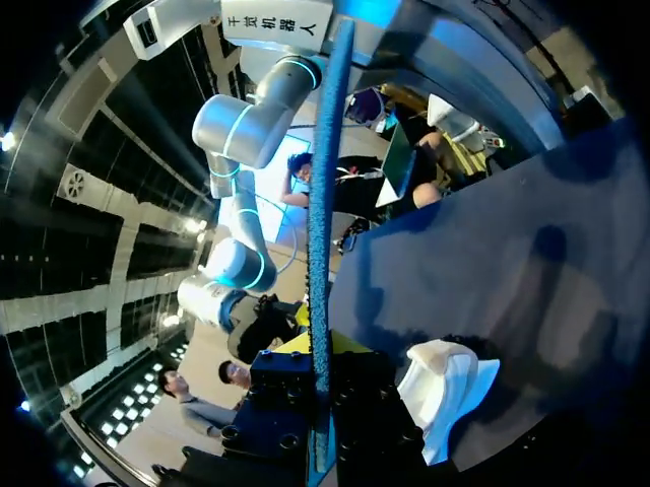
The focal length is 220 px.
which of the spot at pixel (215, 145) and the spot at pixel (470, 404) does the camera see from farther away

spot at pixel (215, 145)

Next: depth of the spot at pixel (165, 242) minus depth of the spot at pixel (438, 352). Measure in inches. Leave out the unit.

161.2

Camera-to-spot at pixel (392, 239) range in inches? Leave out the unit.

24.4

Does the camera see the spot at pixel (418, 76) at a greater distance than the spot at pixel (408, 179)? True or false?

False.

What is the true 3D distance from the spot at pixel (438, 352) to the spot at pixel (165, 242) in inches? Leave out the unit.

226.7

